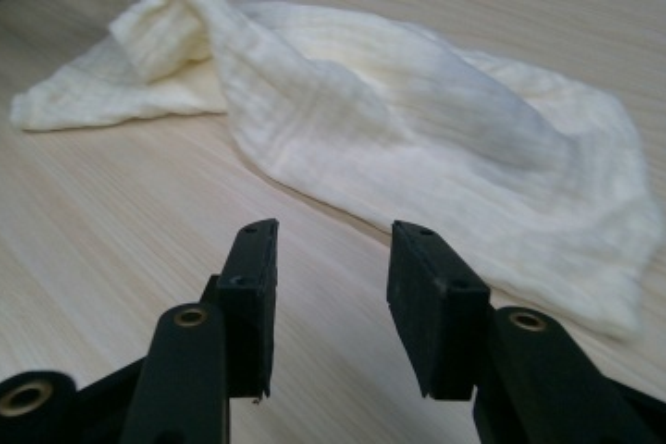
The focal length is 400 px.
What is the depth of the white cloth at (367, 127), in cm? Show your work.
Actual size ≈ 31.1 cm
Endpoints: (108, 37), (662, 231)
Size in pixels = √((662 − 108)² + (231 − 37)²) = 587 px
Depth = focal length × actual size ÷ size in pixels = 400 × 31.1 ÷ 587 = 21.2 cm
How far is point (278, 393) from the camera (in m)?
0.14
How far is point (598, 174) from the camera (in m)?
0.18
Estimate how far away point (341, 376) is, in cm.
13.8
